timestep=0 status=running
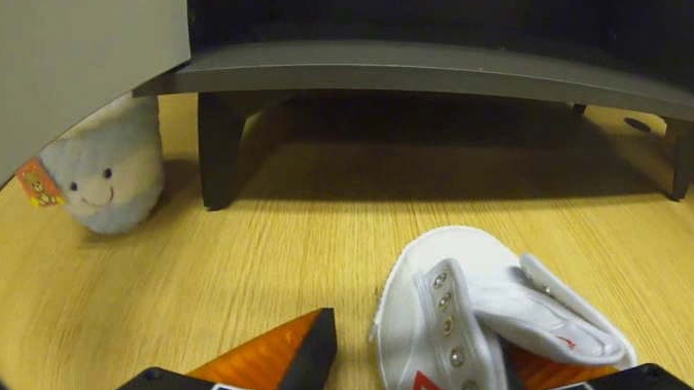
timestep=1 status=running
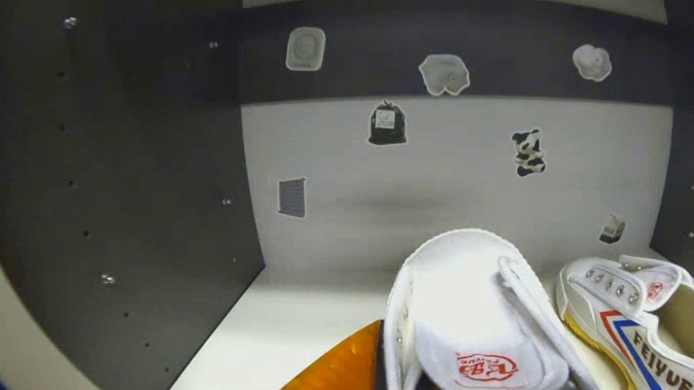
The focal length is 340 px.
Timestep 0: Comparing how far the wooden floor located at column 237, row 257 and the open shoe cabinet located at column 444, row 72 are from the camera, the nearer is the open shoe cabinet.
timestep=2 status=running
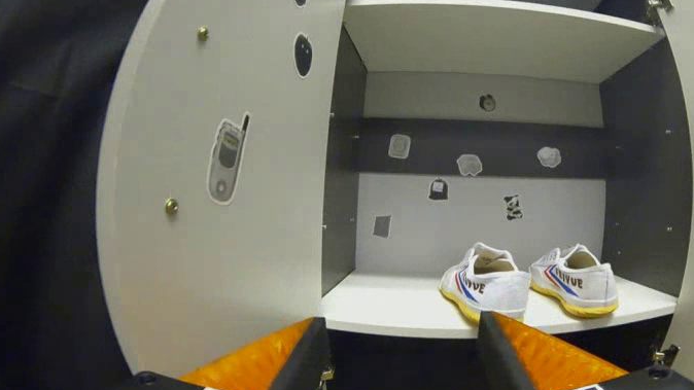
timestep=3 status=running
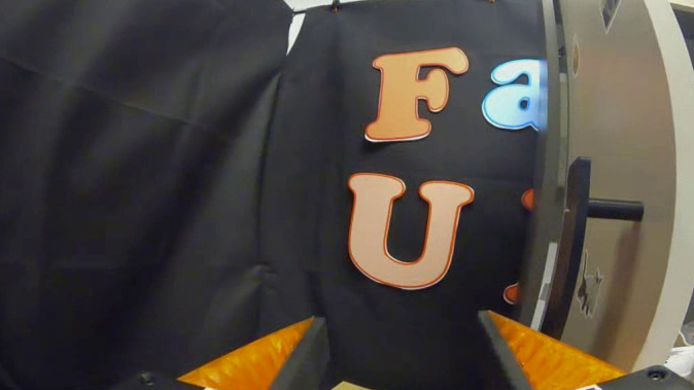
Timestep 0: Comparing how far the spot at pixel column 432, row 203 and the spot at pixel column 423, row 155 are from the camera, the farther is the spot at pixel column 423, row 155.
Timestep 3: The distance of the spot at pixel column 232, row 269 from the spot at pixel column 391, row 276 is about 0.418 m.
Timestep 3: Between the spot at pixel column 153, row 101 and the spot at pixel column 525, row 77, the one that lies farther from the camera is the spot at pixel column 525, row 77.
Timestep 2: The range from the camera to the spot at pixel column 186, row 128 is 0.149 m.
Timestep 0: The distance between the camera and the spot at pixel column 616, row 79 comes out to 0.181 m.
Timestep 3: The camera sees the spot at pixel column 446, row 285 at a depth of 0.778 m.
